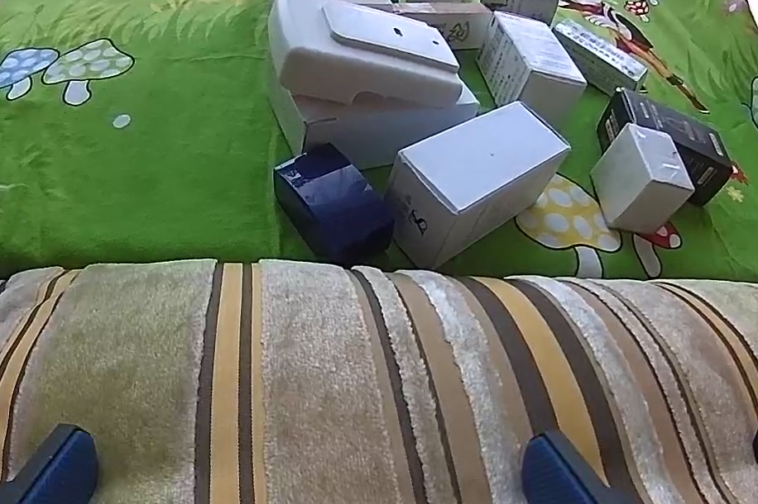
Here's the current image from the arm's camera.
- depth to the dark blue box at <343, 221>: 19cm
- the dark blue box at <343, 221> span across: 3cm
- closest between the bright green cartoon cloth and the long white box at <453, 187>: the long white box
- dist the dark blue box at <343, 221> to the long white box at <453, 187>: 4cm
